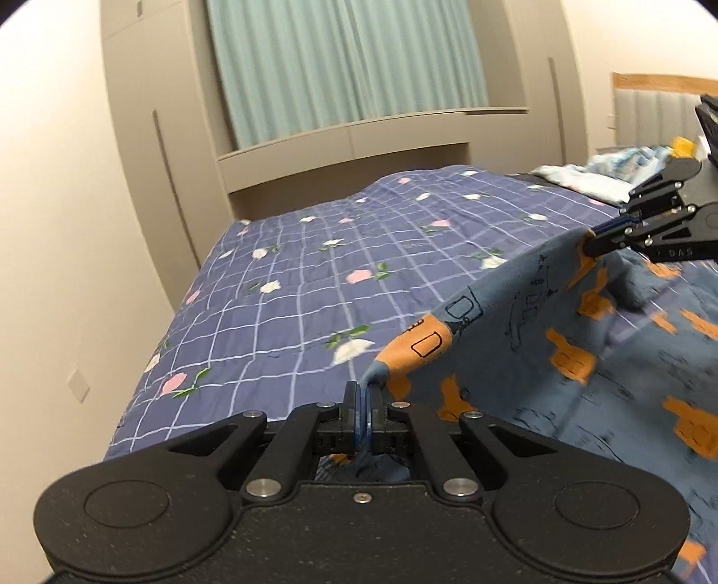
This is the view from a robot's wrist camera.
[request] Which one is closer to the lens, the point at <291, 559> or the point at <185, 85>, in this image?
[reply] the point at <291, 559>
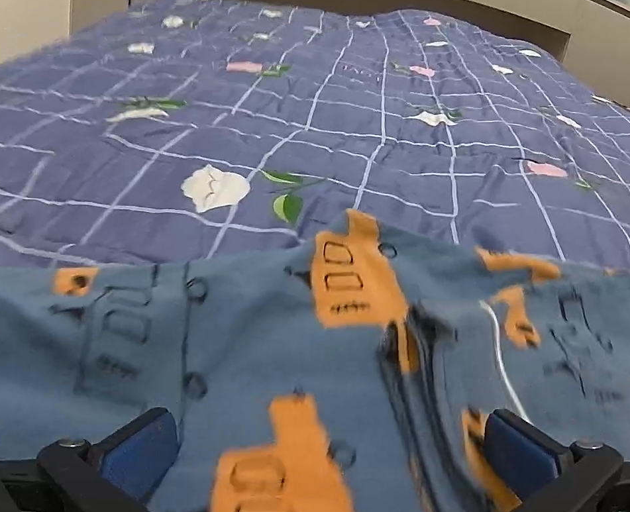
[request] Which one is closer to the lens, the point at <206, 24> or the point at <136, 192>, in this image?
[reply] the point at <136, 192>
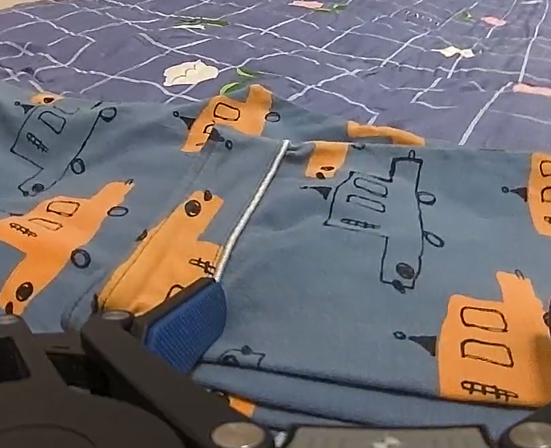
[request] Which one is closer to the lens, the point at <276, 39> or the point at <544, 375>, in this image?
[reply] the point at <544, 375>
